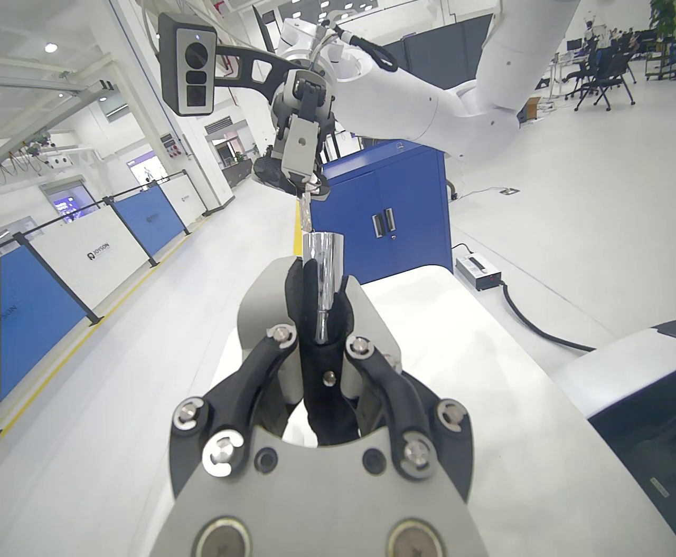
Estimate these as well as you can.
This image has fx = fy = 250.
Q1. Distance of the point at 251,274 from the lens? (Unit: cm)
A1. about 244.1 centimeters

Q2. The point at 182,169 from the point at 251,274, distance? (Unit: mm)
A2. about 4269 millimeters

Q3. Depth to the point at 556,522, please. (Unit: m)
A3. about 0.220 meters

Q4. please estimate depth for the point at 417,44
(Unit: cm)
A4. about 242.5 centimeters

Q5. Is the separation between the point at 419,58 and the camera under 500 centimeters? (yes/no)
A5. yes

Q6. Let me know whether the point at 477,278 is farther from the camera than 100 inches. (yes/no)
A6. no

